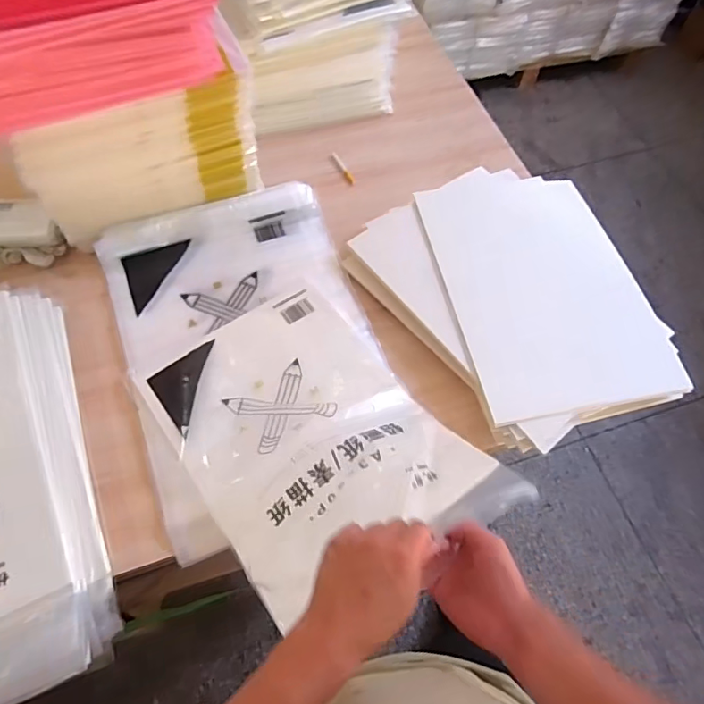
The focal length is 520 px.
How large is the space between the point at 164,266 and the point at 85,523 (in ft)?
1.275

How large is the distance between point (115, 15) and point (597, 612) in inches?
60.09

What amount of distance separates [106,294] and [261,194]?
286 millimetres

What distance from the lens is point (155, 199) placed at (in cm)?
74.3

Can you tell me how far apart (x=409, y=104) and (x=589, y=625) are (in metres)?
1.290

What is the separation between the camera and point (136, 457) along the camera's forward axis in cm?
67.3

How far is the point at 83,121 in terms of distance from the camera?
2.010 feet

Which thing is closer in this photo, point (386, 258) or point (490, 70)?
point (386, 258)

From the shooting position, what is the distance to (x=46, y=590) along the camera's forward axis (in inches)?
21.28

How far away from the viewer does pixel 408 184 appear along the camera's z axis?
914 mm

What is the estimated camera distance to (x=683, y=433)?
4.950 feet

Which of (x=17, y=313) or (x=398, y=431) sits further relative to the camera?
(x=17, y=313)

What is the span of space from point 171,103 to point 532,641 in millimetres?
702

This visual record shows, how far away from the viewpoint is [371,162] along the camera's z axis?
36.91 inches

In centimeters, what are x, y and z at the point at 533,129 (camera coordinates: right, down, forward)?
(74.0, -90.8, 209.7)

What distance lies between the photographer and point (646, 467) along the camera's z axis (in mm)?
1468

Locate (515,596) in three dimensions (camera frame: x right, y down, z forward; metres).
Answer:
(0.144, 0.216, 0.455)

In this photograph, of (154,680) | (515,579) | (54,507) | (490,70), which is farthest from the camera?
(490,70)

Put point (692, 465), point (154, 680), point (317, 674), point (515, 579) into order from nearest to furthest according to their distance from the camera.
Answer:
point (317, 674)
point (515, 579)
point (154, 680)
point (692, 465)

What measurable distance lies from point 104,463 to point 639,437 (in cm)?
144.1

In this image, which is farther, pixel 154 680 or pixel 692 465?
pixel 692 465

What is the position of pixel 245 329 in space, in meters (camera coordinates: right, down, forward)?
(-0.153, -0.033, 0.737)

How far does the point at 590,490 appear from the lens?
4.678 ft
